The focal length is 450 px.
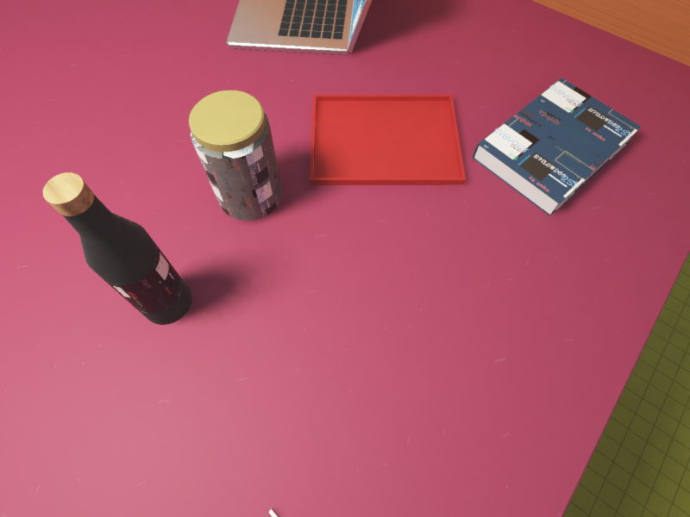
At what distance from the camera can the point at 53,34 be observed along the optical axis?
788 mm

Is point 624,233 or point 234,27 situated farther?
point 234,27

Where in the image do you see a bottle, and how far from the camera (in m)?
(121, 252), 0.403 m

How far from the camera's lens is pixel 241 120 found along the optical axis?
0.488 m

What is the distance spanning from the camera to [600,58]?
0.761 metres

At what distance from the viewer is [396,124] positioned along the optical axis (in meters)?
0.684

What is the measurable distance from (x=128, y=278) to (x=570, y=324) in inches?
19.50

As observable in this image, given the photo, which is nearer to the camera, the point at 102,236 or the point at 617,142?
the point at 102,236

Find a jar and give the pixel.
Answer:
(237, 153)

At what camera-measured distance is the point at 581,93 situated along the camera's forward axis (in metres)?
0.679

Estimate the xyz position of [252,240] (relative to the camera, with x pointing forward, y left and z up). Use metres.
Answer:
(0.590, 0.123, 0.023)

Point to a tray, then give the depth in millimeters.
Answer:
(385, 140), 669 millimeters

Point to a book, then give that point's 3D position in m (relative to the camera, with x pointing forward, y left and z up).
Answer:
[555,145], at (0.630, -0.297, 0.161)

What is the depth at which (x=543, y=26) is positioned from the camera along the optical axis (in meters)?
0.801

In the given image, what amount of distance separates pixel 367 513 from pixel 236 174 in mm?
387

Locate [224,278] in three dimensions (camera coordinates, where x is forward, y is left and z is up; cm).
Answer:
(56.4, 15.3, -2.6)

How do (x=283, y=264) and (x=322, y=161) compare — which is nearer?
(x=283, y=264)

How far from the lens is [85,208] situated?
35.4 centimetres

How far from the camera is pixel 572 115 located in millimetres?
657

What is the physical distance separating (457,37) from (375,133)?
0.900 feet

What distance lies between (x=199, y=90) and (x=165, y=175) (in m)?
0.174
